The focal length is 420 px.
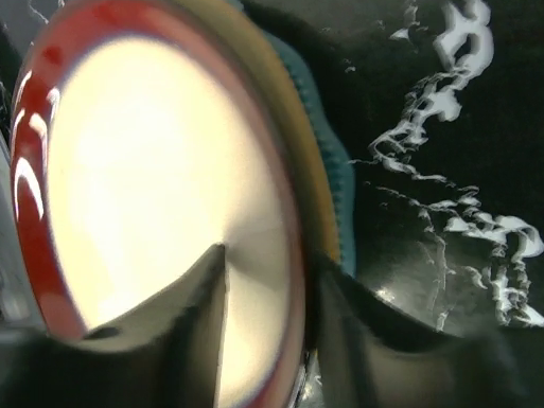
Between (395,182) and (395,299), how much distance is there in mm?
51

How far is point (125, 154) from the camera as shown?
0.191m

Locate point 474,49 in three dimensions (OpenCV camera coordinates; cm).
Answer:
(7.0, -5.3, 14.2)

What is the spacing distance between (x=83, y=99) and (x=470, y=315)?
7.66 inches

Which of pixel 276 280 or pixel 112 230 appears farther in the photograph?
pixel 112 230

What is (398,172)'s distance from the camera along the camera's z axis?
165 millimetres

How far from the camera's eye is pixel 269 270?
0.487 feet

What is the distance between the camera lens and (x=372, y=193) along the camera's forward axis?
0.172 meters

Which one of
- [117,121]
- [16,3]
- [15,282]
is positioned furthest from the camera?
[15,282]

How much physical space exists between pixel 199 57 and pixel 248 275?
80 millimetres

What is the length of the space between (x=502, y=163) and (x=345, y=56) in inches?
2.80

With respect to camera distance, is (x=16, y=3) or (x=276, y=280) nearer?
(x=276, y=280)

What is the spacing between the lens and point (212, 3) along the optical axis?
0.146 metres

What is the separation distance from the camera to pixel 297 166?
13.5 centimetres

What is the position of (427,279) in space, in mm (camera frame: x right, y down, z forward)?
(64, 31, 169)

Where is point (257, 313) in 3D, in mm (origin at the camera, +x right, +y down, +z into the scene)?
(-6, 41, 157)

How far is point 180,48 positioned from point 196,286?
9.0 centimetres

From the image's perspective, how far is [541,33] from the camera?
0.430 ft

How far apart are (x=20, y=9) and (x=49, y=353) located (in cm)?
29.5

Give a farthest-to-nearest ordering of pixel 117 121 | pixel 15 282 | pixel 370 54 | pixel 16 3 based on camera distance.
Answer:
pixel 15 282
pixel 16 3
pixel 117 121
pixel 370 54

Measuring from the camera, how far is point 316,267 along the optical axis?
0.129 metres

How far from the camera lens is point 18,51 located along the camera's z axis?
0.893ft

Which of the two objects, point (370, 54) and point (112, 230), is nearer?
point (370, 54)
